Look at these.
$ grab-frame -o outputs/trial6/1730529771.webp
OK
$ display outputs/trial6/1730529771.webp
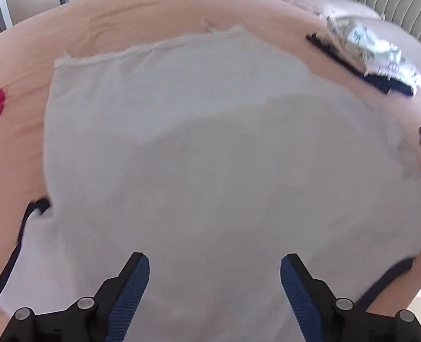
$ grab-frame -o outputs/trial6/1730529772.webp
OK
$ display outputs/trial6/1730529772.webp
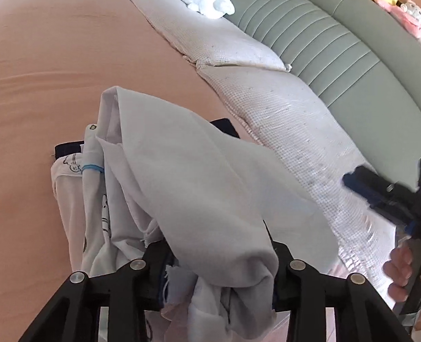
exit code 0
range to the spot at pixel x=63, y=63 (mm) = 250
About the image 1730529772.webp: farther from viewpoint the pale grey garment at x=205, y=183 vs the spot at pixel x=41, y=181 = spot at pixel x=41, y=181
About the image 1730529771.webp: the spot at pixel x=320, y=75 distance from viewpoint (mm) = 383
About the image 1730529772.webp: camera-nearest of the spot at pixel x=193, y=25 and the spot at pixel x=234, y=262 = spot at pixel x=234, y=262
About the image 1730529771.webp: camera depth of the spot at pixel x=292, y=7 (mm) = 715
